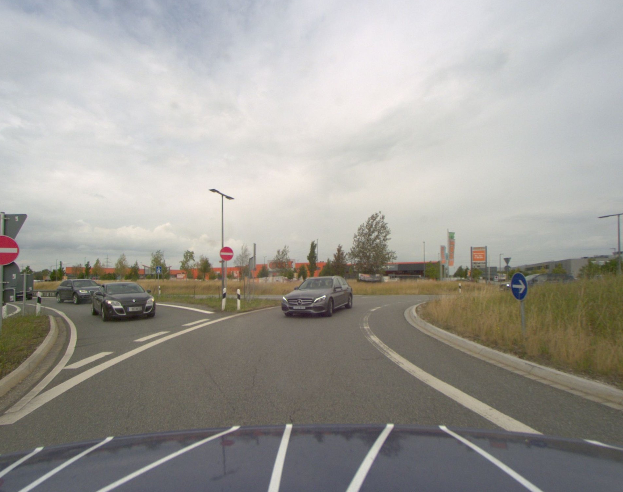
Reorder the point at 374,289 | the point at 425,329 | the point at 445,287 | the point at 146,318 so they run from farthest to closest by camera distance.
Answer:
the point at 445,287 → the point at 374,289 → the point at 146,318 → the point at 425,329

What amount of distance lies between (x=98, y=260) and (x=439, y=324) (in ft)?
284

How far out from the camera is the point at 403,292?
91.4 ft

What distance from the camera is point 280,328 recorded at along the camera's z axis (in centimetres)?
900

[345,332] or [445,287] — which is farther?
[445,287]

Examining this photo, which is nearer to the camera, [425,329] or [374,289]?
[425,329]

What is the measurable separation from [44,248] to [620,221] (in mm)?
39646

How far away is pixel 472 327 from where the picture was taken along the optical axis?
7.35m

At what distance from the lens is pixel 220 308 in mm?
14882

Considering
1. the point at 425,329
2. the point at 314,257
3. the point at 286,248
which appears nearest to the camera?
the point at 425,329

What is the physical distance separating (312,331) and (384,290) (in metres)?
23.3

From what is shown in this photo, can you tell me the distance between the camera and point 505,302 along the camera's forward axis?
439 inches

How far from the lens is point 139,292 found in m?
11.4

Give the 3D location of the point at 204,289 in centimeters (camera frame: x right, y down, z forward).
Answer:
(-1366, 556, 3652)

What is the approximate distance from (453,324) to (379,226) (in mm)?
38400

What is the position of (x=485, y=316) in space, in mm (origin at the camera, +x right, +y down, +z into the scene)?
(5012, 2083, 8936)

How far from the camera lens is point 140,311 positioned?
1027cm

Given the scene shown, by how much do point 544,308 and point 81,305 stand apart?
23.5 meters

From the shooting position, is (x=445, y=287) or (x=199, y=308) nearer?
(x=199, y=308)

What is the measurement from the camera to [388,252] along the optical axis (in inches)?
1694

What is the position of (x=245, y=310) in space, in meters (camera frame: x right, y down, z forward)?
(-3.10, 2.97, 13.43)

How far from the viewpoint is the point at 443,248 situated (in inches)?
2915

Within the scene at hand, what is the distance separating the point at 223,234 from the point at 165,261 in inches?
1874
